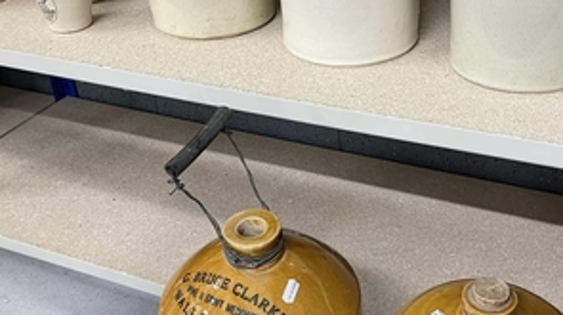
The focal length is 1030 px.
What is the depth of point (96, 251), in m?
1.781
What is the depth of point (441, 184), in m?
1.891
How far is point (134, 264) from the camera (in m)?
1.741
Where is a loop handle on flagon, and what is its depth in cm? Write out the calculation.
Location: (180, 186)
Edges: (195, 134), (252, 268)
Size in pixels = √((252 − 195)² + (268 − 134)²) = 146 px
True size ≈ 18.9 cm
Depth = focal length × true size ÷ size in pixels = 1030 × 18.9 ÷ 146 = 133.3 cm
